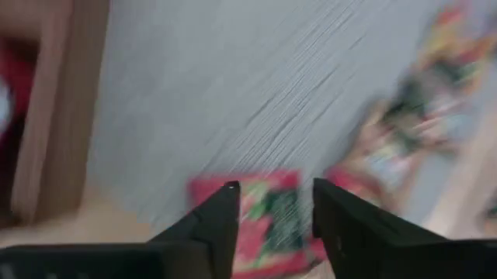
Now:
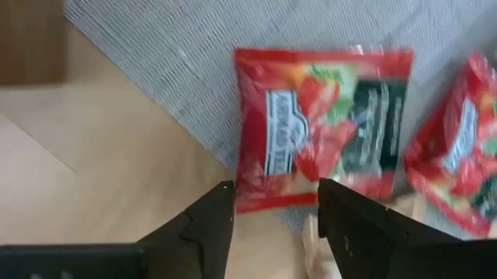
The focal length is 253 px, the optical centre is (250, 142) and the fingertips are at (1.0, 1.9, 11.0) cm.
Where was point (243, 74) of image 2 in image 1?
[193, 193]
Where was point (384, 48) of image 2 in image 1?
[279, 168]
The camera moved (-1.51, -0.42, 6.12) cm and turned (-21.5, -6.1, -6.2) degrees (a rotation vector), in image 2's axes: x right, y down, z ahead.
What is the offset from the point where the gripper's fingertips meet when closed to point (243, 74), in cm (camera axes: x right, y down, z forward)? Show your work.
Same point in image 1: (193, 193)
Lens distortion: small
Corrected for the turn = (193, 193) rotated by (21.5, 6.1, 6.2) degrees = (221, 92)
Disparity in x = 221 − 243 = -22 px
Pixels from centre = 221 − 250 = -29 px
Depth = (focal length × move right − pixels from centre × move ahead) ÷ disparity = (253 × (-1.51) − (-29) × 6.12) ÷ (-22) = (-382.03 − (-177.48)) ÷ (-22) = -204.55 ÷ (-22) = 9.3 cm
Right of the camera = (x − centre x) × depth ÷ focal length = (243 − 250) × 9.3 ÷ 253 = -0.3 cm
Down from the camera = (y − centre y) × depth ÷ focal length = (74 − 142) × 9.3 ÷ 253 = -2.5 cm
Offset = (right, down, depth) − fingertips = (-0.3, -2.5, 9.3) − (1.0, 1.9, 11.0) = (-1.3, -4.4, -1.7) cm
Is that point where the fingertips would close? no
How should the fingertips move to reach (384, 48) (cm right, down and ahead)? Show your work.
Same point in image 1: (279, 168)
Lens distortion: small
Corrected for the turn = (279, 168) rotated by (21.5, 6.1, 6.2) degrees = (311, 76)
Disparity in x = 311 − 384 = -73 px
Pixels from centre = 311 − 250 = 61 px
Depth = (focal length × move right − pixels from centre × move ahead) ÷ disparity = (253 × (-1.51) − 61 × 6.12) ÷ (-73) = (-382.03 − 373.32) ÷ (-73) = -755.35 ÷ (-73) = 10.3 cm
Right of the camera = (x − centre x) × depth ÷ focal length = (384 − 250) × 10.3 ÷ 253 = 5.5 cm
Down from the camera = (y − centre y) × depth ÷ focal length = (48 − 142) × 10.3 ÷ 253 = -3.8 cm
Offset = (right, down, depth) − fingertips = (5.5, -3.8, 10.3) − (1.0, 1.9, 11.0) = (4.5, -5.7, -0.7) cm
Is that point where the fingertips would close? no
